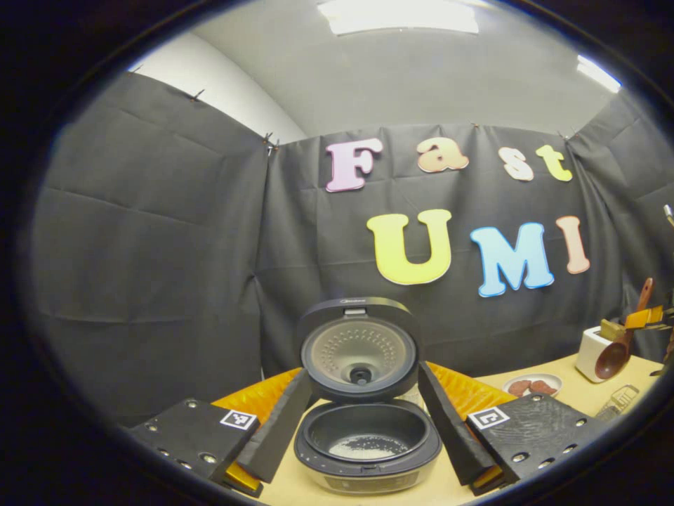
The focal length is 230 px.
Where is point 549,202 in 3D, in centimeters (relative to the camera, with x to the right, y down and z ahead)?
(103.7, -29.8, 70.4)

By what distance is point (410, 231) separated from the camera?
0.883 metres

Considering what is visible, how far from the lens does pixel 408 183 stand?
95.5 cm

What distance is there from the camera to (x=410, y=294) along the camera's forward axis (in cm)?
82.0

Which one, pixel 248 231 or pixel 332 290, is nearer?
pixel 332 290

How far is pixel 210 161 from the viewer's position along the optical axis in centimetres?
86.1

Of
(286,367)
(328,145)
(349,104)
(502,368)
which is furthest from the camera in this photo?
(349,104)

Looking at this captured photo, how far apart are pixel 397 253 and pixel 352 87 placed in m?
2.445

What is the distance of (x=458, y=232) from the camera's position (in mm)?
826

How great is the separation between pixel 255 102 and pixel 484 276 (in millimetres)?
2796

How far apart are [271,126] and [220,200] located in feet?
6.331

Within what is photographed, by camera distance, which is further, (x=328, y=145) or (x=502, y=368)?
(x=328, y=145)

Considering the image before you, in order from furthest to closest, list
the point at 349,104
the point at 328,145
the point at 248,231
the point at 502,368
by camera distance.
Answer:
the point at 349,104 > the point at 328,145 > the point at 248,231 > the point at 502,368

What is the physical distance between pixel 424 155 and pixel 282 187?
774 millimetres

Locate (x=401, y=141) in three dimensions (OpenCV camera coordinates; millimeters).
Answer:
(337, -698, 1051)

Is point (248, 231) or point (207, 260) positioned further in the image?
point (248, 231)

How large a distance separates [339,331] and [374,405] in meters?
0.190

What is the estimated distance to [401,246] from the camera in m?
0.865

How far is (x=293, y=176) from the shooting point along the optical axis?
1.165 m

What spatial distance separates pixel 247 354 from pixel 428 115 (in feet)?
10.589

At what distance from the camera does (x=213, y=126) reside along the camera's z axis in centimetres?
85.7

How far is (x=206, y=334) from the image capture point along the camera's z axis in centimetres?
70.5

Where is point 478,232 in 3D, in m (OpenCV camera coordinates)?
(0.587, -0.097, 0.797)
